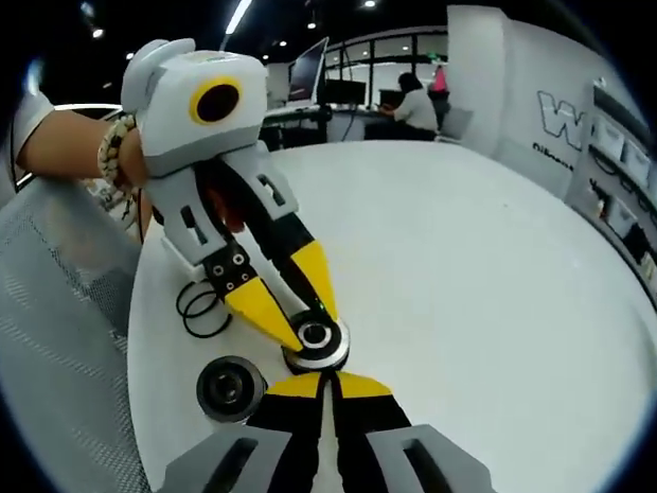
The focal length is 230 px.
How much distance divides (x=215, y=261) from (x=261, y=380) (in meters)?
0.065

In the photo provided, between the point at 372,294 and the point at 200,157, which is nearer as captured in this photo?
the point at 200,157

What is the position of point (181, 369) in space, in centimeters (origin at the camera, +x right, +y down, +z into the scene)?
(-10.1, 8.2, 11.2)

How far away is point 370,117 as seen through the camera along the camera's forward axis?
1.798 meters

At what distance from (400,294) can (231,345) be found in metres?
0.133

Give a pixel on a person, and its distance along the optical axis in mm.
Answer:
[416, 103], 1546 mm

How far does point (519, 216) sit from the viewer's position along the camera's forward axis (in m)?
0.311

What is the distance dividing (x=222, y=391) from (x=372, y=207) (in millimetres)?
260

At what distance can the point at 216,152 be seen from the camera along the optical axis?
111 millimetres

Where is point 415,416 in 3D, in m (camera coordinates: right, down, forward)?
(0.051, 0.096, 0.094)

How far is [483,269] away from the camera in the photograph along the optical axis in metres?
0.194

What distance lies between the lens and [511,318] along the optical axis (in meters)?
0.143

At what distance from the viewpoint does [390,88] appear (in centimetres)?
296.4

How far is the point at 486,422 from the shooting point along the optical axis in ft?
0.263

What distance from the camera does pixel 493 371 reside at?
0.109 meters

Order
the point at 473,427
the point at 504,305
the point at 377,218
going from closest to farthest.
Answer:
1. the point at 473,427
2. the point at 504,305
3. the point at 377,218

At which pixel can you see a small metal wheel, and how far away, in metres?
(317, 339), 0.118 metres

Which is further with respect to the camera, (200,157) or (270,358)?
(270,358)

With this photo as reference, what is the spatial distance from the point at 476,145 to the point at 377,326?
223.3 centimetres
